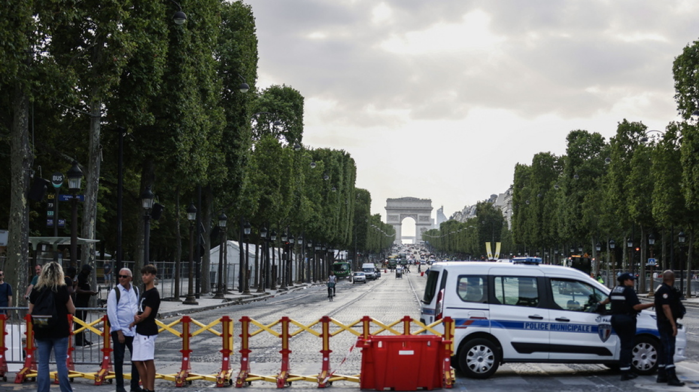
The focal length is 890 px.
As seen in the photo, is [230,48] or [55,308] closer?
[55,308]

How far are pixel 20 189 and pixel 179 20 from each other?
30.8 ft

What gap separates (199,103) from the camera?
37.2 metres

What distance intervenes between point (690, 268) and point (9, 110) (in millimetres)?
43967

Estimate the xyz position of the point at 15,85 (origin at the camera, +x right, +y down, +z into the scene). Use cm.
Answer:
(-905, -301, 2414)

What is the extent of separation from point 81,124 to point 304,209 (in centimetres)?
4440

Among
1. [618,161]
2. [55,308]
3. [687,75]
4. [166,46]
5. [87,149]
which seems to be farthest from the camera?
[618,161]

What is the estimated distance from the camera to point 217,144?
46.7 metres

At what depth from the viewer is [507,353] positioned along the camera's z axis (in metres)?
15.1

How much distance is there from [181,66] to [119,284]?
73.4 ft

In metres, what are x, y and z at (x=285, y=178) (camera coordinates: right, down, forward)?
(-4.93, -1.35, 68.25)

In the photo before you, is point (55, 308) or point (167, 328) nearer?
point (55, 308)

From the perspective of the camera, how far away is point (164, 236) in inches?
3002

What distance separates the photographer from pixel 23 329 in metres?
17.3

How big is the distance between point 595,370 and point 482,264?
10.4 ft

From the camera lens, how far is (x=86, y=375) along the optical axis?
14.7 meters

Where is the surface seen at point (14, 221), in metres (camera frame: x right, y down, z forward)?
(-8.89, 0.68, 23.66)

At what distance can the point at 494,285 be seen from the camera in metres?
15.4

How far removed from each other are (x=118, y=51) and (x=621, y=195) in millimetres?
47832

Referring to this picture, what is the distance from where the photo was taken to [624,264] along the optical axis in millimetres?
71000

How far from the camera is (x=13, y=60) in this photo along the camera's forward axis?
68.6 ft

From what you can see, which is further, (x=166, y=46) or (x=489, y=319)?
(x=166, y=46)

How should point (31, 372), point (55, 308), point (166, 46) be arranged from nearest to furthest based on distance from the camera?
point (55, 308)
point (31, 372)
point (166, 46)
